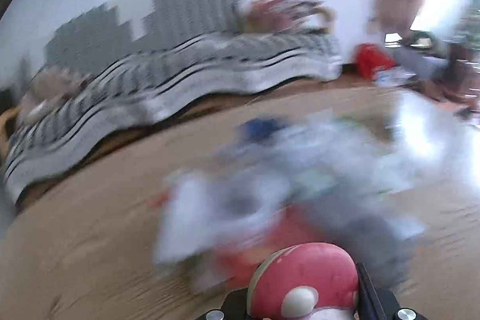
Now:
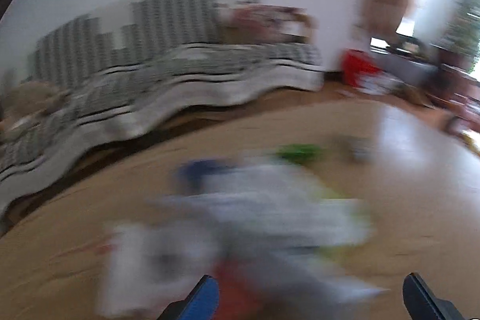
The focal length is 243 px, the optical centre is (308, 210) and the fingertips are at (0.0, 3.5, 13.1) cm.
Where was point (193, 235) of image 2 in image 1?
[264, 179]
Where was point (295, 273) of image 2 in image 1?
[360, 211]
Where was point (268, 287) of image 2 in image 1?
[332, 226]
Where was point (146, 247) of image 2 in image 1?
[212, 193]
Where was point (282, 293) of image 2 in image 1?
[346, 231]
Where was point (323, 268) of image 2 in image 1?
[382, 209]
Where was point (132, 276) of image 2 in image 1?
[197, 220]
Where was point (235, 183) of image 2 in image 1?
[300, 135]
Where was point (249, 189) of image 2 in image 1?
[315, 140]
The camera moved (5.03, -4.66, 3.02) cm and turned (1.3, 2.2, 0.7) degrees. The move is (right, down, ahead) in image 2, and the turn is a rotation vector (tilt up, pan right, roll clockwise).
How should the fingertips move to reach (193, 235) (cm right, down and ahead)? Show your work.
Match in image 1: (264, 179)
Lens distortion: too large to triangulate
Estimated depth ≈ 19.3 cm
Right of the camera ≈ -10.0 cm
Down from the camera ≈ 2.2 cm
From the fingertips = (right, down, depth) − fingertips = (-10.0, 2.2, 19.3) − (0.0, 3.5, 13.1) = (-10.0, -1.3, 6.2) cm
Would closing now pinch that exact spot? no
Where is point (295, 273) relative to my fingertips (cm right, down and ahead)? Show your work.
Match in image 1: (360, 211)
Lens distortion: small
Corrected for the turn = (360, 211) rotated by (-1.3, -2.2, -0.7) degrees = (350, 216)
Shift in y = 216 − 273 = -57 px
Pixels from centre = 216 − 210 = 6 px
Depth = (focal length × move down − pixels from centre × move ahead) ÷ shift = (243 × (-4.66) − 6 × 3.02) ÷ (-57) = (-1132.38 − 18.12) ÷ (-57) = -1150.5 ÷ (-57) = 20.2 cm
Right of the camera ≈ -1.1 cm
Down from the camera ≈ 5.4 cm
From the fingertips = (right, down, depth) − fingertips = (-1.1, 5.4, 20.2) − (0.0, 3.5, 13.1) = (-1.1, 1.9, 7.1) cm
Would closing now pinch that exact spot? no
